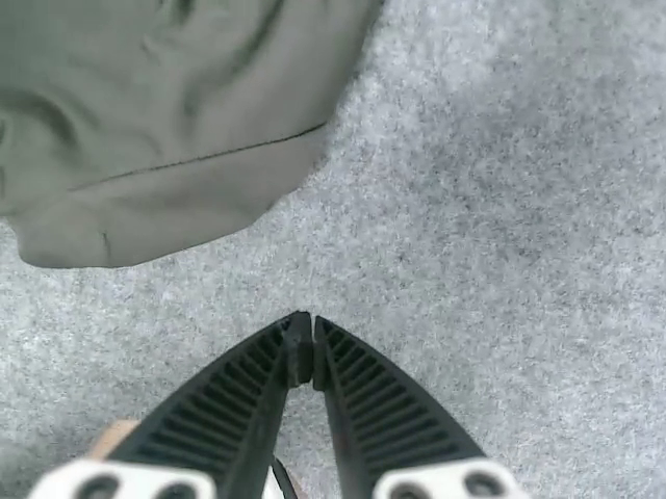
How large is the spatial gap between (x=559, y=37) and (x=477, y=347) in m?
0.141

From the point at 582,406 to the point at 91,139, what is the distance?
26.2cm

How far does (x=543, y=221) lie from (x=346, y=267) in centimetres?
9.3

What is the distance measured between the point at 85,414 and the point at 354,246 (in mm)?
149

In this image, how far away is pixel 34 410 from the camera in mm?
219

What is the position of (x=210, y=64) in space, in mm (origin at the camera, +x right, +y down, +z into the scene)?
(-53, -74, 188)

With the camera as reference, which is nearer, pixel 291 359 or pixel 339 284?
pixel 291 359

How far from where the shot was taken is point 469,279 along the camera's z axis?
0.717 ft

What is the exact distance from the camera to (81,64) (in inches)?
7.28

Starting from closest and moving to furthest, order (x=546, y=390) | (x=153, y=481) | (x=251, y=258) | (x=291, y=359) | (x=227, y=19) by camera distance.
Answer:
(x=153, y=481) < (x=291, y=359) < (x=227, y=19) < (x=251, y=258) < (x=546, y=390)

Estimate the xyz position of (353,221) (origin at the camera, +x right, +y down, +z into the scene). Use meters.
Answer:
(0.005, -0.013, 0.208)

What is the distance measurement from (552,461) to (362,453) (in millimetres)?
209

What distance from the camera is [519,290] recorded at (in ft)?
0.728

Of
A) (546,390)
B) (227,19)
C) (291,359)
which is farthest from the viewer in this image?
(546,390)

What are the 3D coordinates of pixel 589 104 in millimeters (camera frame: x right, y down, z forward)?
(106, -63, 203)

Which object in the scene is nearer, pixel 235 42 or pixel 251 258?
pixel 235 42

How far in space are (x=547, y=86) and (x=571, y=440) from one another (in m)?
0.177

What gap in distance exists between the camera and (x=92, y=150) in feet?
0.634

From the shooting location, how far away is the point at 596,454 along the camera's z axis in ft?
0.816

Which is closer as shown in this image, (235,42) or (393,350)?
(235,42)

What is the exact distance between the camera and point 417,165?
205mm

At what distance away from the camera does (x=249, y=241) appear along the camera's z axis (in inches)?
8.16

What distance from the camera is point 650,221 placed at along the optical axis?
0.218 metres
